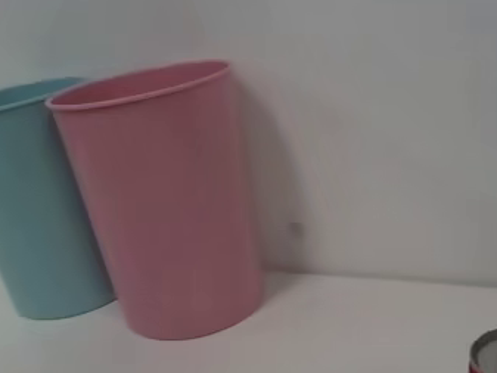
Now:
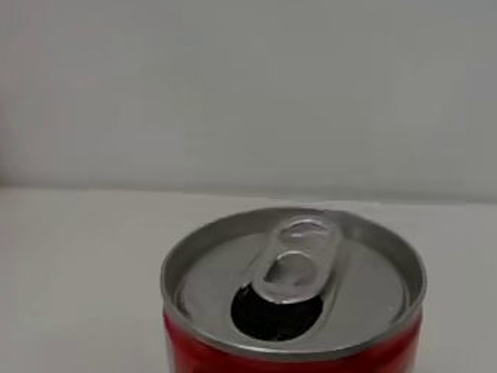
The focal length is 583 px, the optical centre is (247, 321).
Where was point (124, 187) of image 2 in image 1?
[395, 277]
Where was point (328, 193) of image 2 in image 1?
out of view
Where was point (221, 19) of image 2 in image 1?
[474, 177]
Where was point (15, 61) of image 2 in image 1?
[333, 199]
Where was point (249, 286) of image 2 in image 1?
out of view
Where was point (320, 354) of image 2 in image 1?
out of view
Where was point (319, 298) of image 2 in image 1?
out of view
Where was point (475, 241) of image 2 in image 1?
out of view
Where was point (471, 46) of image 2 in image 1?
out of view
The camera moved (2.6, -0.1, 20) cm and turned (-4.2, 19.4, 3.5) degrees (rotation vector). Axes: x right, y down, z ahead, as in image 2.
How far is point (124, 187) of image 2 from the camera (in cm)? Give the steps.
Match in image 1: (395, 277)
Lens distortion: small
Corrected for the turn = (395, 277) rotated by (4.2, -19.4, -3.5) degrees = (191, 232)
Shift in x = 191 - 124 = 67 px
Pixels from centre = 191 - 247 = -56 px
Depth = (focal length · move right - pixels from centre · move ahead) / shift = (583 · 2.6 - (-56) · 20) / 67 = (1515.8 - (-1120)) / 67 = 2635.8 / 67 = 39.3 cm
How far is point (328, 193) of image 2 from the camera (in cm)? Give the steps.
Match in image 1: out of view, so can't triangulate
Depth by eye ≈ 37.2 cm
